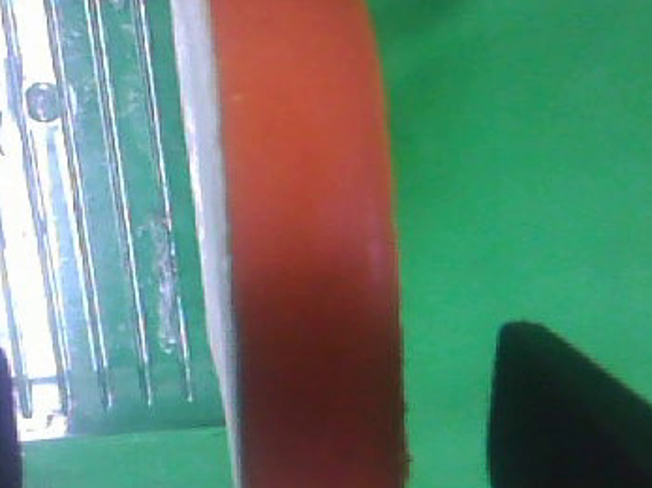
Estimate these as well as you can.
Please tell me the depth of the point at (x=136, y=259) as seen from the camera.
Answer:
10.0 inches.
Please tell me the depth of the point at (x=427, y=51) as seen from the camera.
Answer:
9.6 inches.
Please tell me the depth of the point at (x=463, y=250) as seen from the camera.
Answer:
10.3 inches.
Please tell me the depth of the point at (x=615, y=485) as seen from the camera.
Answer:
3.6 inches.
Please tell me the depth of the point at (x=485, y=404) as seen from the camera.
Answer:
10.9 inches.
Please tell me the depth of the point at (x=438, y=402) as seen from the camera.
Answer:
10.8 inches.
